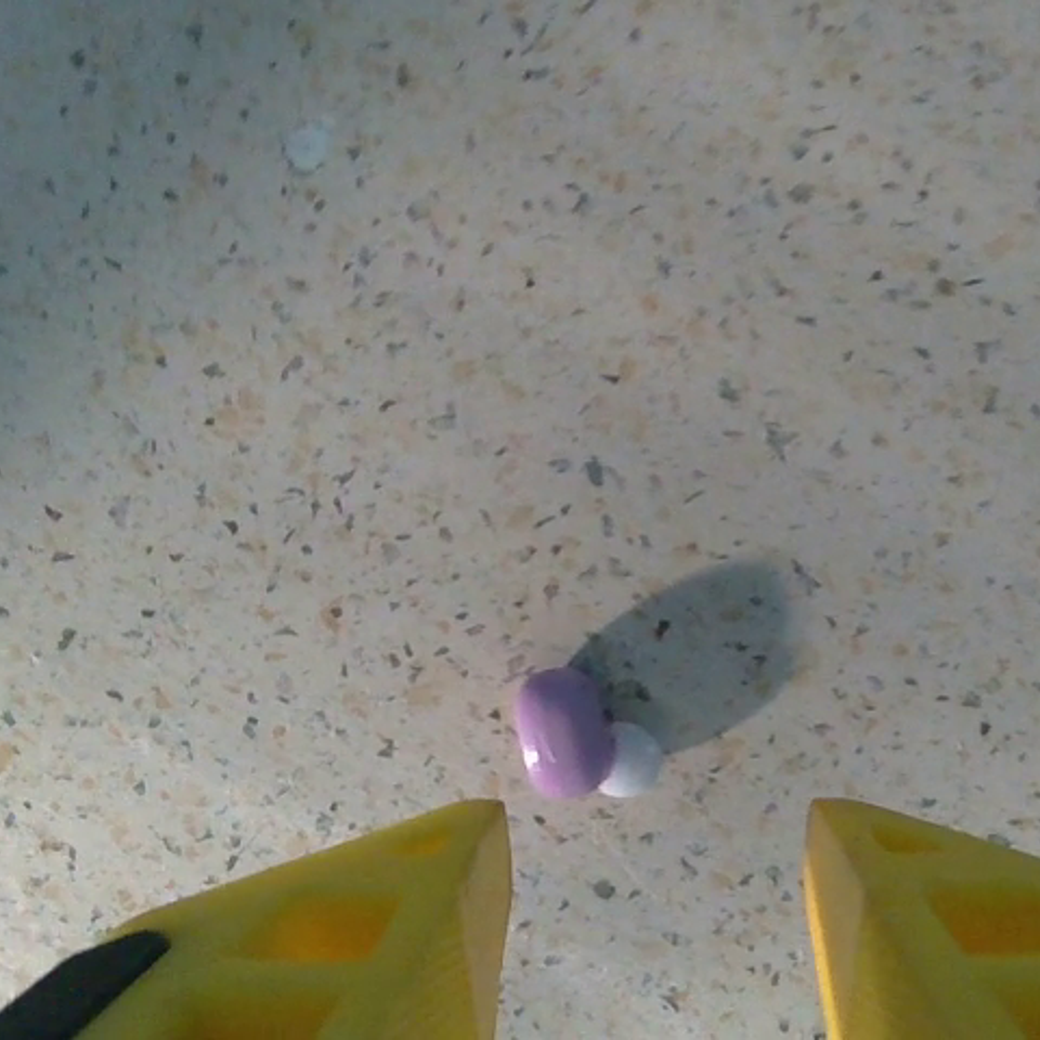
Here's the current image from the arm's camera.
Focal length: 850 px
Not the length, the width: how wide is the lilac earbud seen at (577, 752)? 0.021 meters
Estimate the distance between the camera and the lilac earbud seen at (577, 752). 0.135 meters
